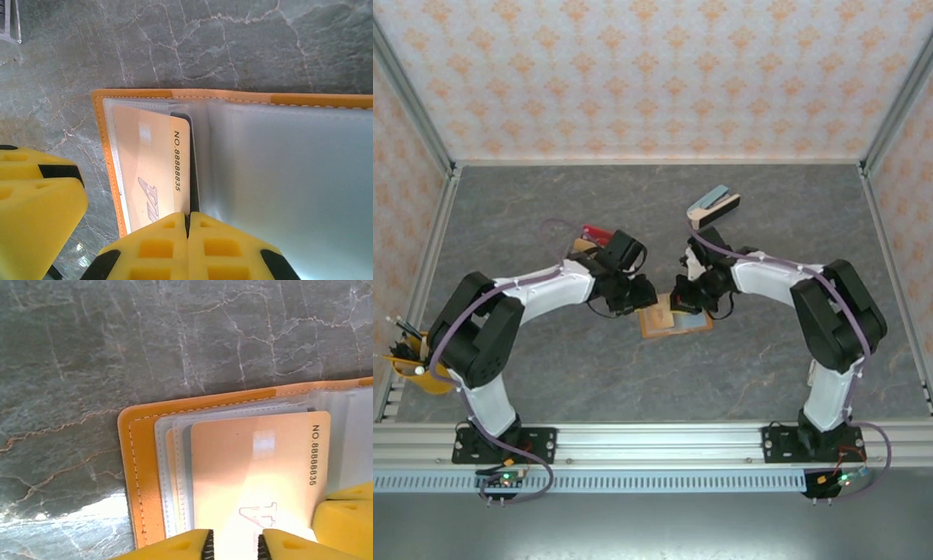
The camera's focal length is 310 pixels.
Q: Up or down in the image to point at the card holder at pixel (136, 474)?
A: up
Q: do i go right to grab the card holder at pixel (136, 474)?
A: no
